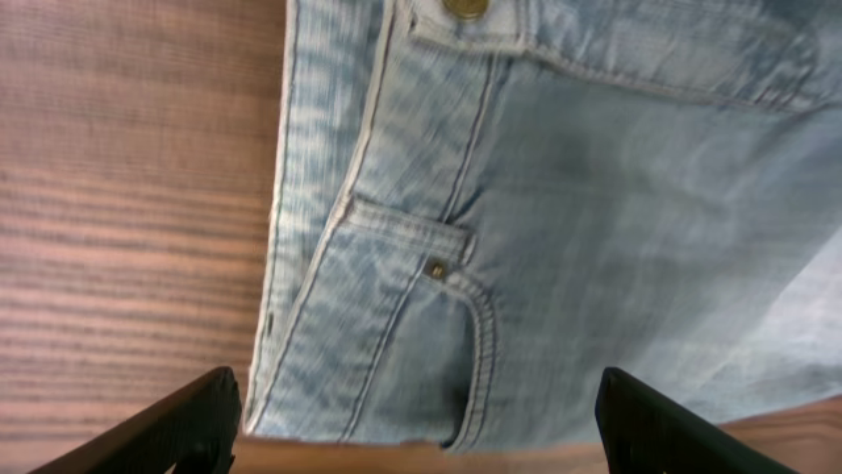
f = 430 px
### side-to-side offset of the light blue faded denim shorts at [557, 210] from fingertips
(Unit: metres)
0.055 m to the right to line up with the light blue faded denim shorts at [557, 210].

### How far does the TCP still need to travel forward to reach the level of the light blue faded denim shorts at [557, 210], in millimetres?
Around 88 mm forward.

